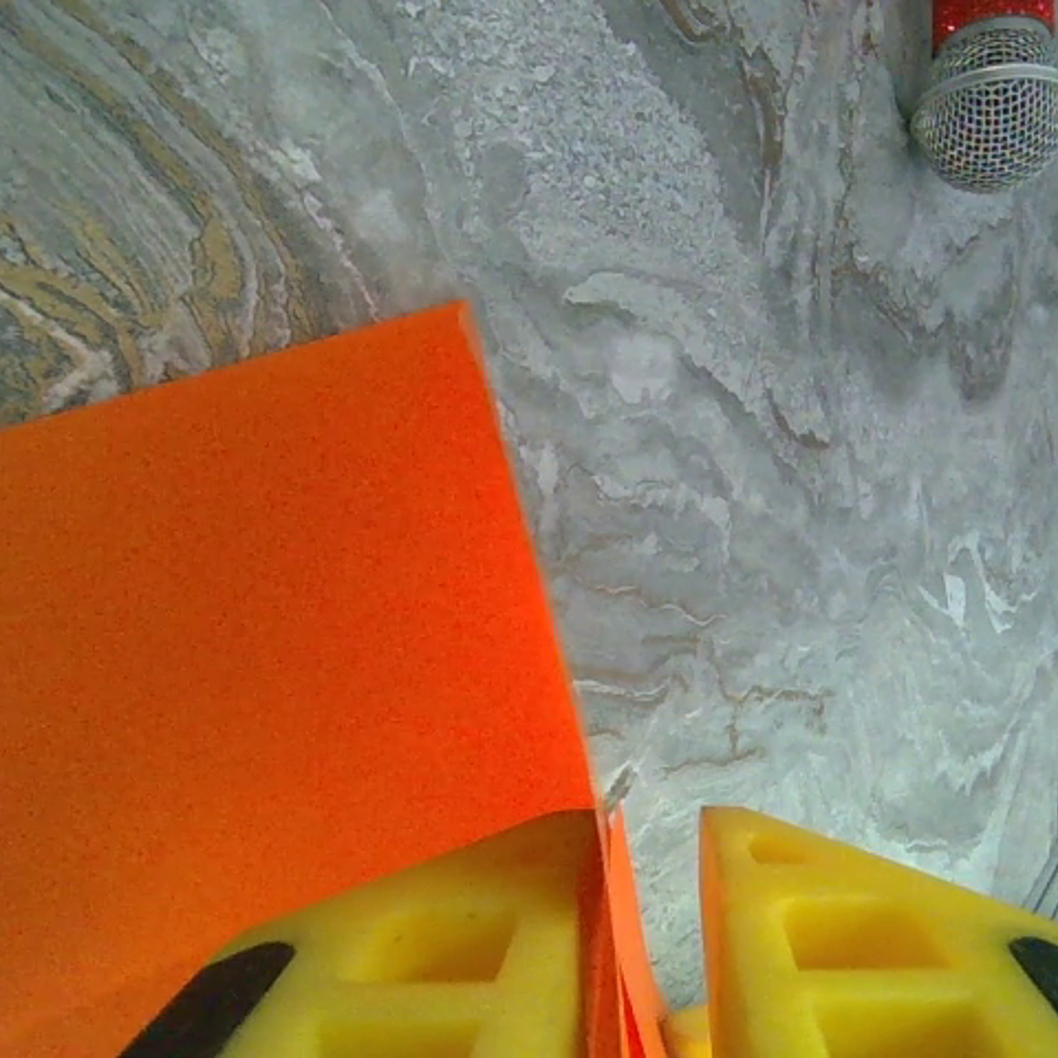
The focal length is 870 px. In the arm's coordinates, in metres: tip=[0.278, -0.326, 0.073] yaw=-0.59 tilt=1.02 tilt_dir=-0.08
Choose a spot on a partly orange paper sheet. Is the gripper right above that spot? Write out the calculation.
Partly orange paper sheet: at (239, 660)
Spot straight below the gripper: (346, 772)
Offset right in the picture ≈ -0.016 m
Offset up in the picture ≈ 0.018 m
Picture right, in the arm's axes = (cos(yaw), sin(yaw)) = (cos(-0.59), sin(-0.59)) = (0.831, -0.556)
Picture up, in the arm's axes = (-sin(yaw), cos(yaw)) = (0.556, 0.831)
Move = offset right * picture right + offset up * picture up = -0.016 * (0.831, -0.556) + 0.018 * (0.556, 0.831) = (-0.003, 0.024) m
Target = tip + move = (0.278, -0.326) + (-0.003, 0.024) = (0.275, -0.302) m
Length of the move = sqrt((-0.003)^2 + 0.024^2) = 0.024 m
Lined up (within 0.02 m)? 0.024 >= 0.02, so no
